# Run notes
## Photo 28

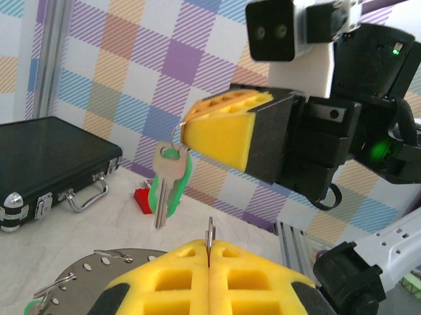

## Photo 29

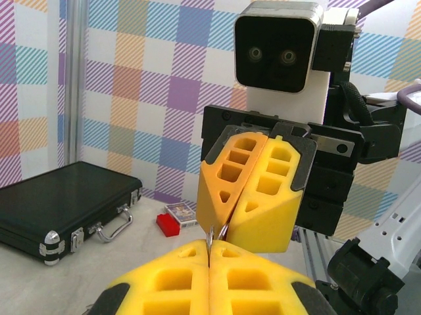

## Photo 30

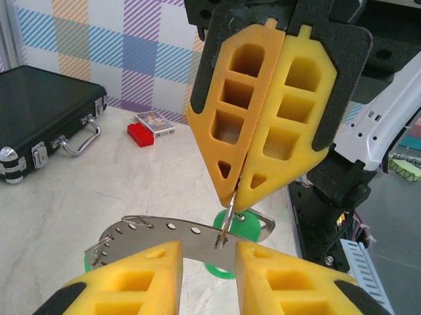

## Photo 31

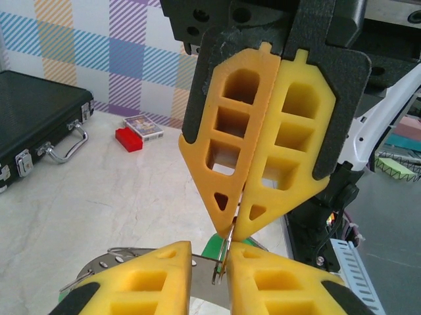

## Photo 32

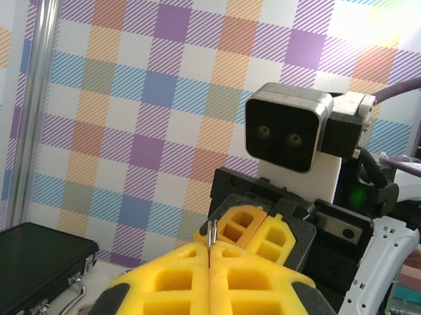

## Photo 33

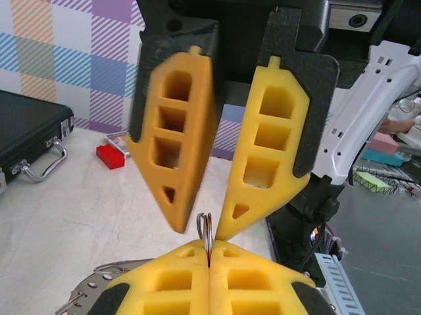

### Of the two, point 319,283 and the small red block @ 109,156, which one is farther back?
The small red block @ 109,156

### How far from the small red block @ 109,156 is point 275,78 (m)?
About 0.496 metres

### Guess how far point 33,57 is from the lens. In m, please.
About 0.629 metres

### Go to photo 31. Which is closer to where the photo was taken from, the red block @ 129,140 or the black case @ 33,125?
The black case

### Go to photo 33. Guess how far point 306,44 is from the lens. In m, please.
About 0.083 metres

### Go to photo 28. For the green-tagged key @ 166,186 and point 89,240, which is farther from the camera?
Point 89,240

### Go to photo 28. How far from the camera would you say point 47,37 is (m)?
About 0.655 metres

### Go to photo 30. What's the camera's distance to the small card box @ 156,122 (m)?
About 0.601 metres

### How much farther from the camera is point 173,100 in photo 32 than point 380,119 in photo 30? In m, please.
0.356 metres

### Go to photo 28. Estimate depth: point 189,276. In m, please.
About 0.070 metres

